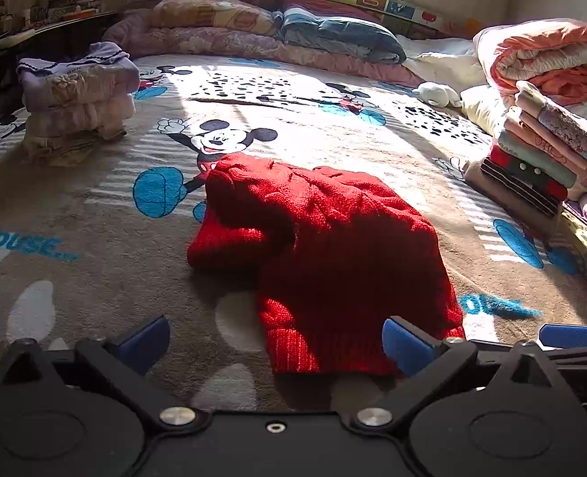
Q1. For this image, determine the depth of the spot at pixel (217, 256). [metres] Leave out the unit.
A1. 0.330

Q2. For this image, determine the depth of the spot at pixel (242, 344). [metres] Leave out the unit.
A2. 0.289

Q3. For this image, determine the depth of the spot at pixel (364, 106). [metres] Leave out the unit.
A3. 0.903

